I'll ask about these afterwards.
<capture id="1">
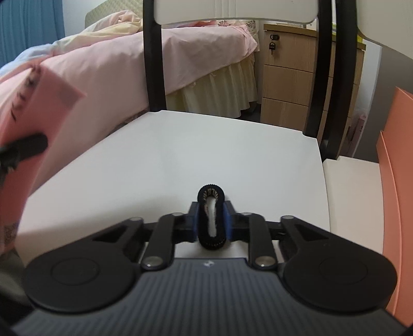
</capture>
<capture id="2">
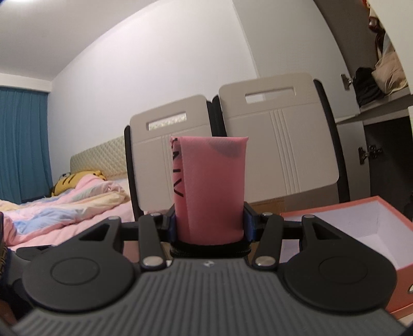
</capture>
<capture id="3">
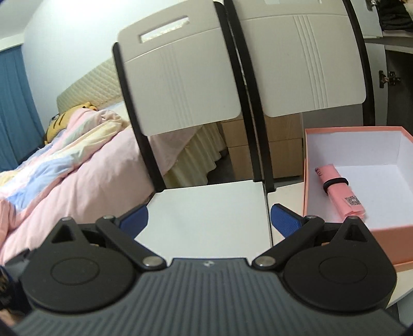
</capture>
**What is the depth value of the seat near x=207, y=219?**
approx. 45.2 centimeters

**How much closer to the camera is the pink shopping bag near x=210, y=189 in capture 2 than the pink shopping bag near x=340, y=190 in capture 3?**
23.1 centimeters

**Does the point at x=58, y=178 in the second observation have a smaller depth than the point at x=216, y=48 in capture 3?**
no

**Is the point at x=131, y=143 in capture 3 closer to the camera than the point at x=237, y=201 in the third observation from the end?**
no

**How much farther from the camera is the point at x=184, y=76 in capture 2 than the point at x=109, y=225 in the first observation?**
139.4 centimeters

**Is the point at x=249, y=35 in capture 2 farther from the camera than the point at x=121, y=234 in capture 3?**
yes

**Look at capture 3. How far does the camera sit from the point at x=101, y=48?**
approx. 139.3 centimeters

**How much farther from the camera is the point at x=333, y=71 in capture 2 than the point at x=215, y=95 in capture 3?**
64.6 centimeters

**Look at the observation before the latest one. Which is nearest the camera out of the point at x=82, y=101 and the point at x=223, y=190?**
the point at x=223, y=190

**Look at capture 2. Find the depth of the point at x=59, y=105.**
approx. 241.6 centimeters

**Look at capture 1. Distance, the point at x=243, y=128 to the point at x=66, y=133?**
approx. 30.1 centimeters

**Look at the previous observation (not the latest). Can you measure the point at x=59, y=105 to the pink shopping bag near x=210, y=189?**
approx. 359.7 centimeters

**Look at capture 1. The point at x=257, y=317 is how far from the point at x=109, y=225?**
approx. 17.6 centimeters

